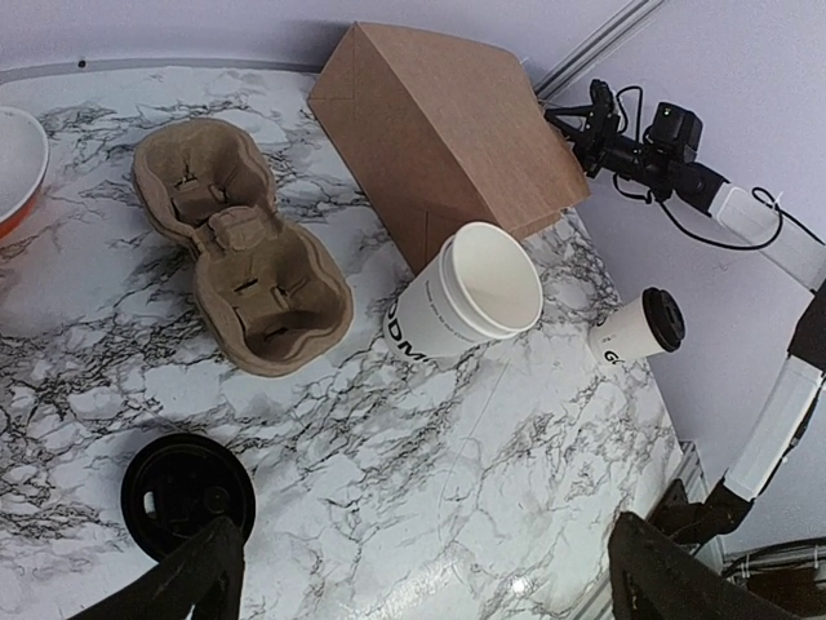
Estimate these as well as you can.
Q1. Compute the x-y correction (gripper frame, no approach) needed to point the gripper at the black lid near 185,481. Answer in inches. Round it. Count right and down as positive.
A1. (-6, 5)

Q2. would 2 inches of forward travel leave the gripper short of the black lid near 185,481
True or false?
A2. true

